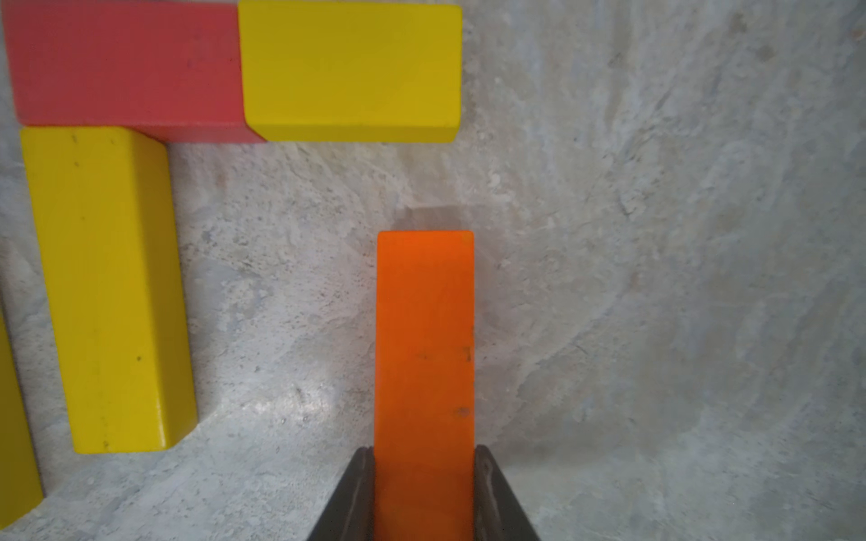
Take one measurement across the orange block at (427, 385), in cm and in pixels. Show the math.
Actual size: about 2.8 cm
Edges: (375, 385), (474, 386)
Size in the image = sqrt((474 - 375)^2 + (386 - 385)^2) = 99 px
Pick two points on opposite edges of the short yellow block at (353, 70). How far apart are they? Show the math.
Actual size: about 6.2 cm
Edges: (242, 69), (461, 72)
Size in the image = sqrt((461 - 242)^2 + (72 - 69)^2) = 219 px
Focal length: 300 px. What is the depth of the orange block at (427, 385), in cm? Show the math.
Depth = focal length * actual size / size in the image = 300 * 2.8 / 99 = 8.5 cm
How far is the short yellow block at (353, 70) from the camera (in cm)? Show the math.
Depth = focal length * actual size / size in the image = 300 * 6.2 / 219 = 8.5 cm
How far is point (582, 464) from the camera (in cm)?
12.1
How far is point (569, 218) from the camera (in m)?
0.108
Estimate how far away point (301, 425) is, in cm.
11.3
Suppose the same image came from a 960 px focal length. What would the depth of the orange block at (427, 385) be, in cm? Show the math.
Depth = focal length * actual size / size in the image = 960 * 2.8 / 99 = 27.2 cm
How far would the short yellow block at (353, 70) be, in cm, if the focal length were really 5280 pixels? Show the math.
Depth = focal length * actual size / size in the image = 5280 * 6.2 / 219 = 149.5 cm
